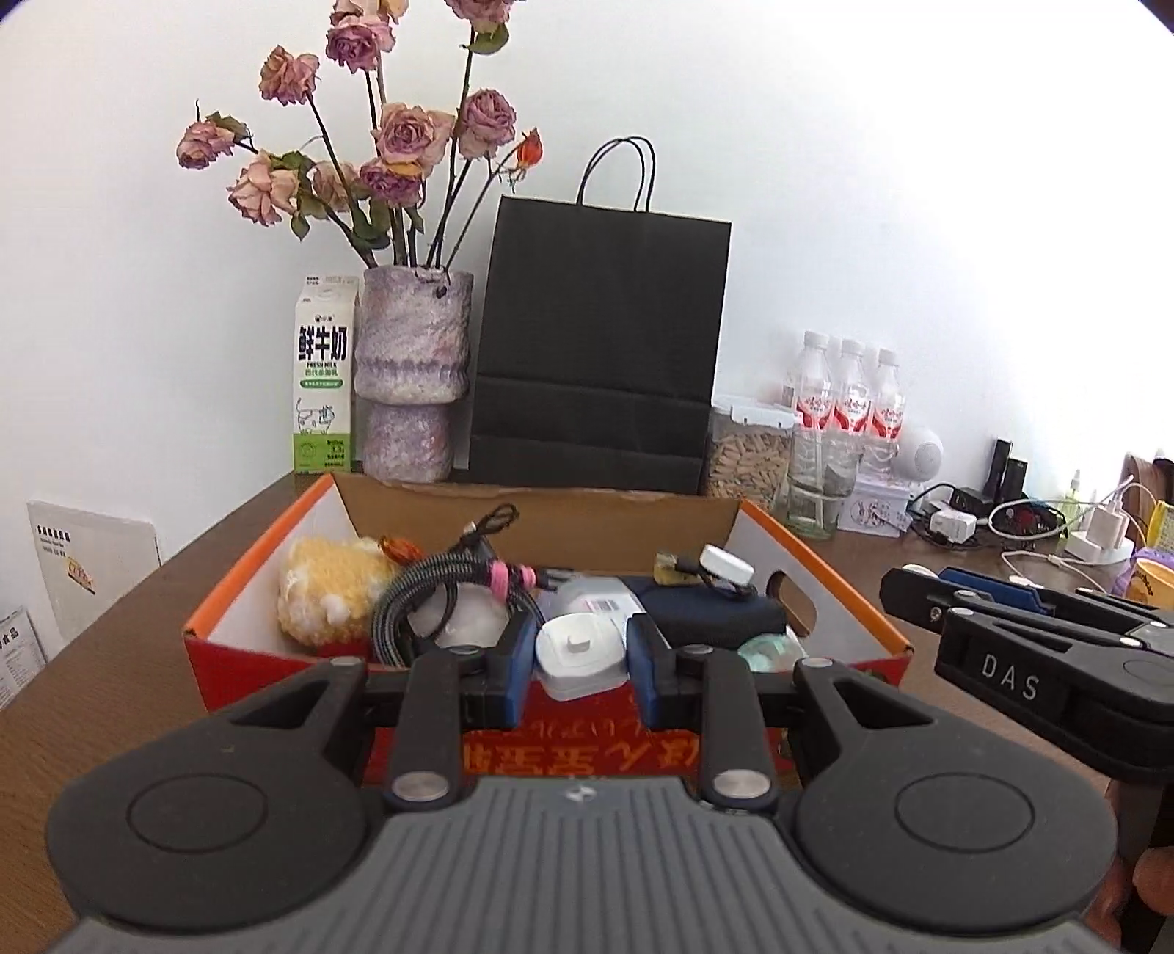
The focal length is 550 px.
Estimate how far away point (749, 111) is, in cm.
58.4
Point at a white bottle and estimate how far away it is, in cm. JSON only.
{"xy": [886, 419], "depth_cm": 67.0}
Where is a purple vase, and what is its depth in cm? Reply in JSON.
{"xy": [413, 312], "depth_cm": 53.8}
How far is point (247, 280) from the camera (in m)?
0.625
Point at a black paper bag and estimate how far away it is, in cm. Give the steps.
Pixel: (601, 323)
Edge pixels: (485, 303), (719, 330)
Span in pixels = √((719 - 485)² + (330 - 303)²) = 236 px
True span ≈ 25.2 cm
Distance from the camera = focal length · true span / span in pixels = 550 · 25.2 / 236 = 58.7 cm
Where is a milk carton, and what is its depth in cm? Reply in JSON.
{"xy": [323, 316], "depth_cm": 55.9}
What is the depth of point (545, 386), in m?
0.581
